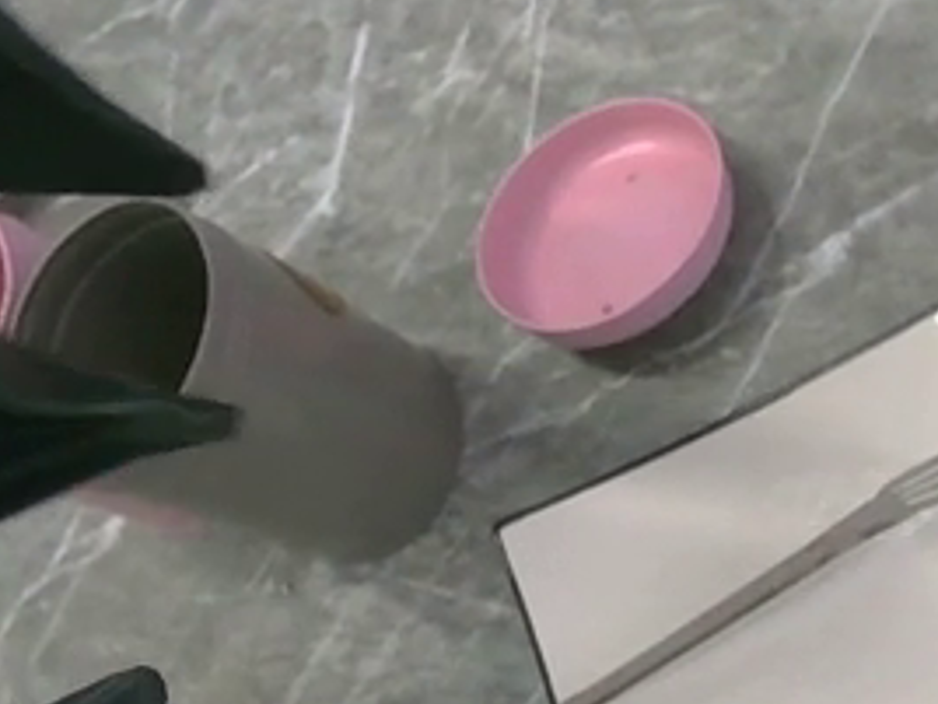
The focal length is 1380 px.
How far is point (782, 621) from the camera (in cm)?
49.8
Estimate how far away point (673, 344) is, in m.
0.561
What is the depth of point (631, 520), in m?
0.531
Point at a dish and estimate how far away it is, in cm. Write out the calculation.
Pixel: (603, 215)
Edges: (515, 319), (708, 126)
Size in pixels = sqrt((708 - 515)**2 + (319 - 126)**2) = 273 px
Real size ~ 11.1 cm
Depth = focal length * real size / size in pixels = 1380 * 11.1 / 273 = 56.1 cm
